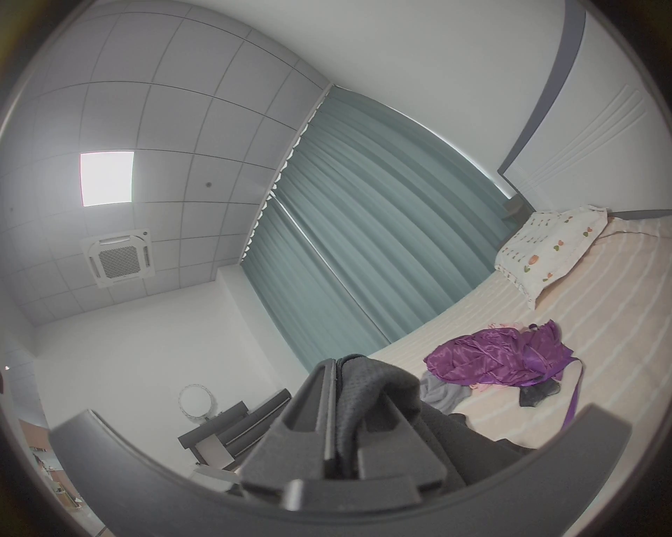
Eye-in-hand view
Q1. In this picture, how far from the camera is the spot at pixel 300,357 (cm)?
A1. 272.9 centimetres

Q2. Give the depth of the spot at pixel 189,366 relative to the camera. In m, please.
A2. 2.011 metres

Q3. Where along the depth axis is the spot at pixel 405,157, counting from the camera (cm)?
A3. 141.3 centimetres

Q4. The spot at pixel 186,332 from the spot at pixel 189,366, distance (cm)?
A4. 56.1 centimetres

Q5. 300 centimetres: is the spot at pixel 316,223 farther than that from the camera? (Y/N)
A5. N

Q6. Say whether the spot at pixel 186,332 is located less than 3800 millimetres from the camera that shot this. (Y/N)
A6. Y

